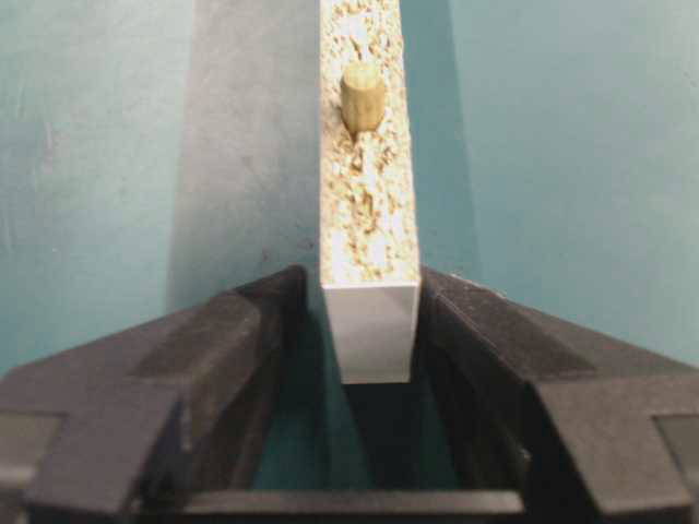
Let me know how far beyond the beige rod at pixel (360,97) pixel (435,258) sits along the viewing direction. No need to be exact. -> 2 in
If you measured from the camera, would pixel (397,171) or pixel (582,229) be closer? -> Pixel (397,171)
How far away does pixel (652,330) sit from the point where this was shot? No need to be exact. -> 6 in
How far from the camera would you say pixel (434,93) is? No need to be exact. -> 7 in
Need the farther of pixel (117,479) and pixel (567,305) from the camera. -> Pixel (567,305)
